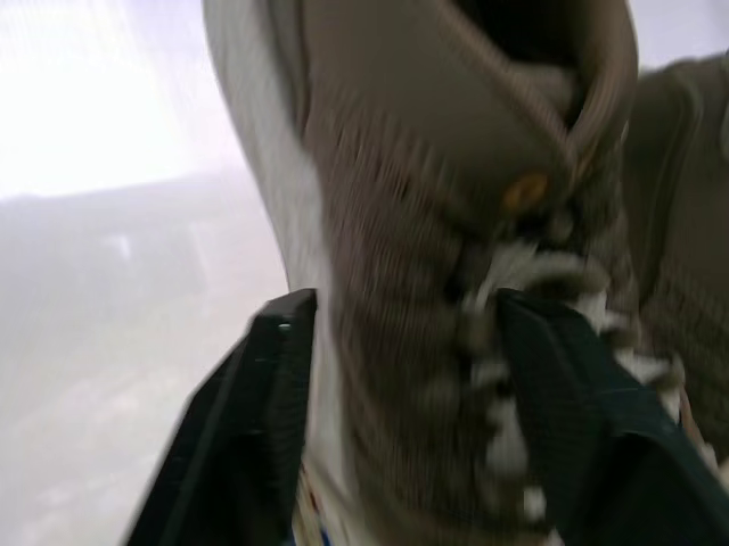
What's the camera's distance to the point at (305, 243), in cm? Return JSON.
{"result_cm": 11.7}
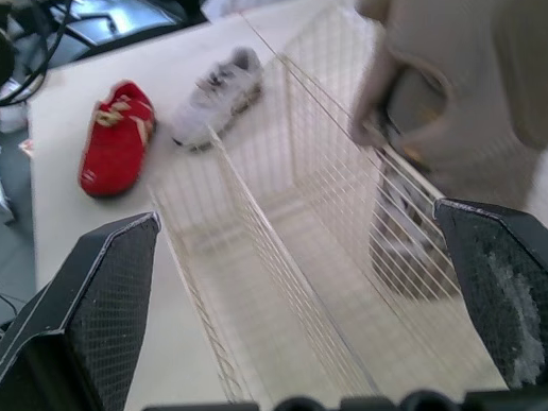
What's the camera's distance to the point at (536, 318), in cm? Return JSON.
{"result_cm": 6.6}
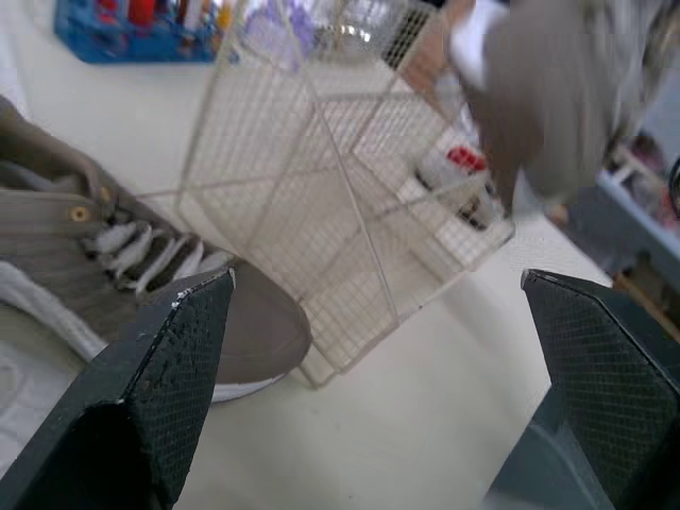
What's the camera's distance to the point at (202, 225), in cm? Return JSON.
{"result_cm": 36.9}
